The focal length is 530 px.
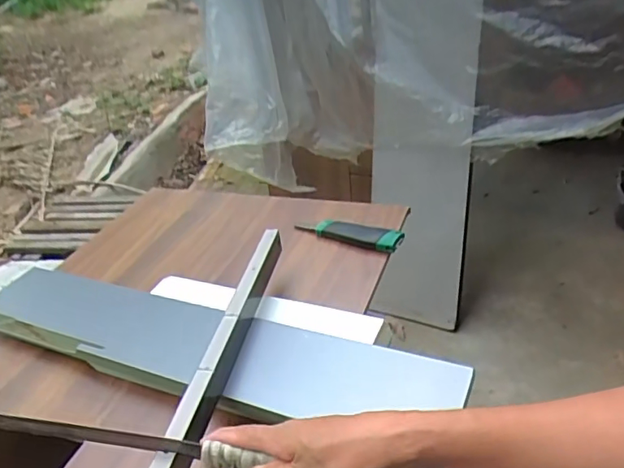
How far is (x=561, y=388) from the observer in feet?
3.873

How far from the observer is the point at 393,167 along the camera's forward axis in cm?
134.3

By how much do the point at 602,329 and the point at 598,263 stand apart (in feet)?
1.043

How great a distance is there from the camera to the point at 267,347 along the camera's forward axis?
0.573m

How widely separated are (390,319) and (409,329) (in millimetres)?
60

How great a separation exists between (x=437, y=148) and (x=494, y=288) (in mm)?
476

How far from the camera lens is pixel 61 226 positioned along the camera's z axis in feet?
7.625

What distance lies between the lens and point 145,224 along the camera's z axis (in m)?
0.841

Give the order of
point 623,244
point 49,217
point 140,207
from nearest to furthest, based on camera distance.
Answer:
point 140,207 → point 623,244 → point 49,217

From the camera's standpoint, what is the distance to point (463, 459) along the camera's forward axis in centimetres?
32.7

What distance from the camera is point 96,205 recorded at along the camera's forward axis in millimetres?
2479

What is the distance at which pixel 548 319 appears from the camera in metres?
1.379

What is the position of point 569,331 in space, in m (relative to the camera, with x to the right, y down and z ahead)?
(0.660, 0.251, 1.311)

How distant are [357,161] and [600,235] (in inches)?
34.32

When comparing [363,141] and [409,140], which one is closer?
[409,140]

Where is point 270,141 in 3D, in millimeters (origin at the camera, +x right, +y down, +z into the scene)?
(-116, -264, 1528)

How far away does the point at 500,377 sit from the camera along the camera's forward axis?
4.003ft

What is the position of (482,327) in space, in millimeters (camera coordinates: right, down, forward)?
(459, 251, 1398)

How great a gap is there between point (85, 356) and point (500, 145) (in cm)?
97.8

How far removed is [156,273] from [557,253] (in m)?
1.315

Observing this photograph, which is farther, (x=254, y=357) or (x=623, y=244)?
(x=623, y=244)

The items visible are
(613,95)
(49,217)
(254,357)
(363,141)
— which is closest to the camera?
(254,357)

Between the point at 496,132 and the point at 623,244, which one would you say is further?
the point at 623,244
